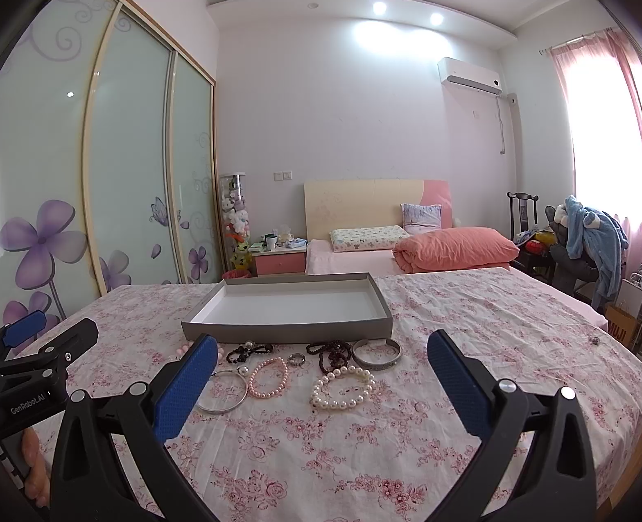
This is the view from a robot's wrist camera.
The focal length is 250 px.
(1) Along the viewing direction, how far away is the surface at (240, 85)?
Solution: 2.02 m
(2) From this vantage point, how far off is the surface at (197, 390)?
Solution: 0.08 m
(3) Which of the surface at (251, 149) and the surface at (412, 394) is at the greater distance from the camera?
Solution: The surface at (251, 149)
(4) How far from the camera would you say the surface at (526, 230) is?
Solution: 1.97 m
